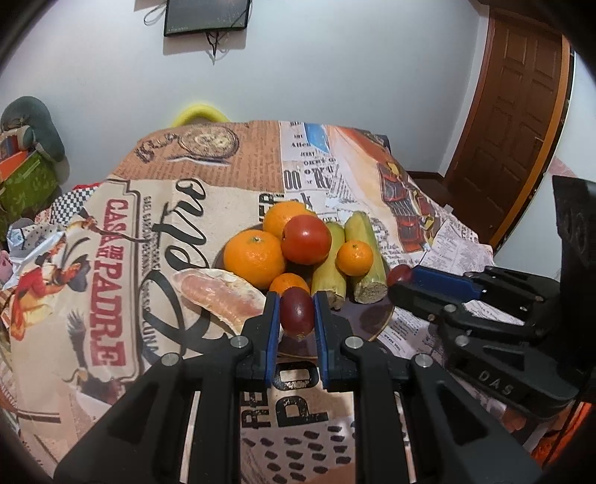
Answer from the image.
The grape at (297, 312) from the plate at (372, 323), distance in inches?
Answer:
4.2 in
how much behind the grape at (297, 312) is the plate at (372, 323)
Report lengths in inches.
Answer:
2.9 in
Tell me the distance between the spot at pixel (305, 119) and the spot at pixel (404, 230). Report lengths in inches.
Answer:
44.2 in
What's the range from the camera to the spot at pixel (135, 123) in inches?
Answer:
33.3 in
